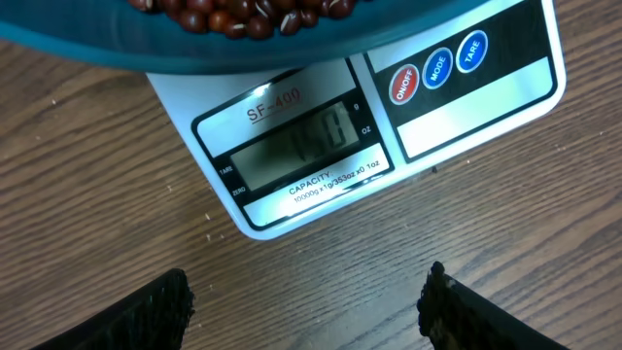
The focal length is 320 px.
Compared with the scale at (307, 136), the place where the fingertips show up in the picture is lower.
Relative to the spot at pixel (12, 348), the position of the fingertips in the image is higher.
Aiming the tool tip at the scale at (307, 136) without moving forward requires 0.001 meters to the left and 0.029 meters up.
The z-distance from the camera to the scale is 0.131 meters.
